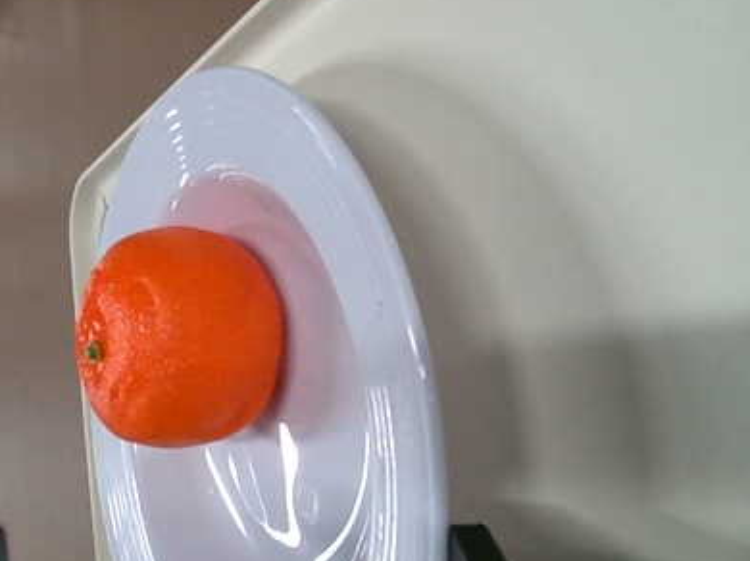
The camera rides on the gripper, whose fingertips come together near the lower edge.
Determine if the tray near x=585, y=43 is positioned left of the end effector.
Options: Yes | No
No
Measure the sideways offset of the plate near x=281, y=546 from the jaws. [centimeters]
Right by 1.2 cm.
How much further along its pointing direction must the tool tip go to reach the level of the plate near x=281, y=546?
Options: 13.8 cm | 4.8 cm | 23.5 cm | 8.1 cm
8.1 cm
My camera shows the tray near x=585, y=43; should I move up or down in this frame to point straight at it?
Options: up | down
up
